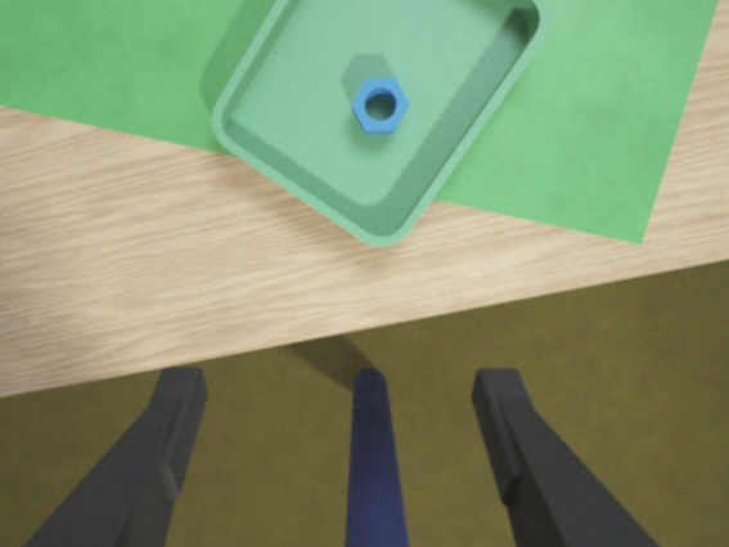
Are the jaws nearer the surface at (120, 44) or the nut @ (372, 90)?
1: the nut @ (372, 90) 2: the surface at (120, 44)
1: the nut @ (372, 90)
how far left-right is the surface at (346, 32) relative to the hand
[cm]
0.5 centimetres right
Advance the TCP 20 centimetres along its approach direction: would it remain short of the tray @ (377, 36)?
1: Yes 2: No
1: Yes
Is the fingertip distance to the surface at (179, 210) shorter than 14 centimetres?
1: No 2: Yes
1: No
